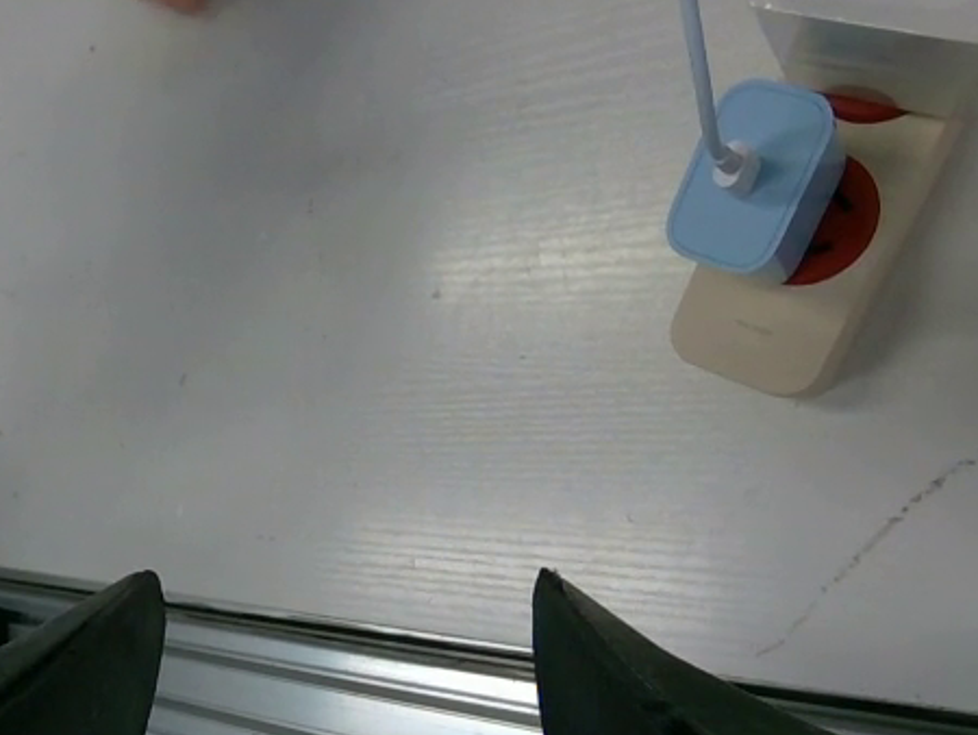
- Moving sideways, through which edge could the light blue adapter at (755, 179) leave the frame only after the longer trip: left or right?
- left
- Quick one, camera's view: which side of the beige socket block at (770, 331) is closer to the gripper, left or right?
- left
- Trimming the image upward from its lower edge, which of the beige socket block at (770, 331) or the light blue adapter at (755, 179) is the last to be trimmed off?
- the light blue adapter
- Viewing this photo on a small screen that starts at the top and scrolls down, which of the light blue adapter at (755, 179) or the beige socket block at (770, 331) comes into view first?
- the light blue adapter
